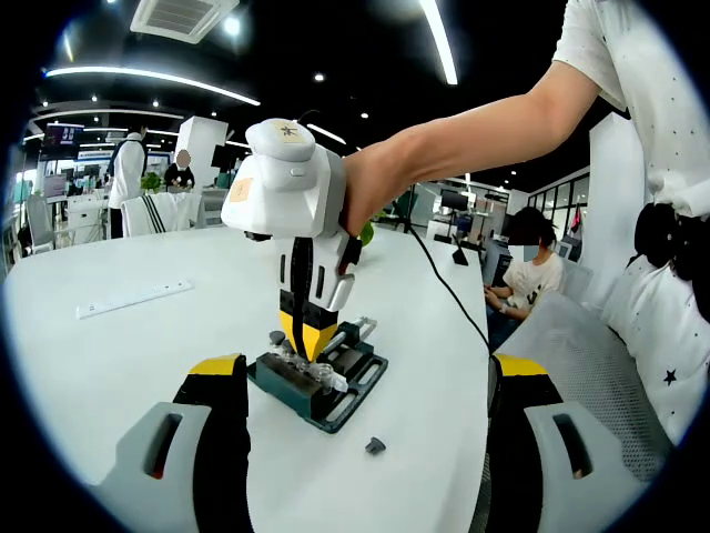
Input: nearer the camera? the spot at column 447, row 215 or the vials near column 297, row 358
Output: The vials near column 297, row 358 are in front.
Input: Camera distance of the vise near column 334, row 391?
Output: 8.9 inches, roughly.
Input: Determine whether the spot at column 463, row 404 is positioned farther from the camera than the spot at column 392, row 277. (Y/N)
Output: N
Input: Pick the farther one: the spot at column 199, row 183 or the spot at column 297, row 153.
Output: The farther one is the spot at column 199, row 183.
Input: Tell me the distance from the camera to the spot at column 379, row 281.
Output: Maybe 27.0 inches.
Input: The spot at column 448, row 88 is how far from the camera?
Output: Roughly 95.9 inches.
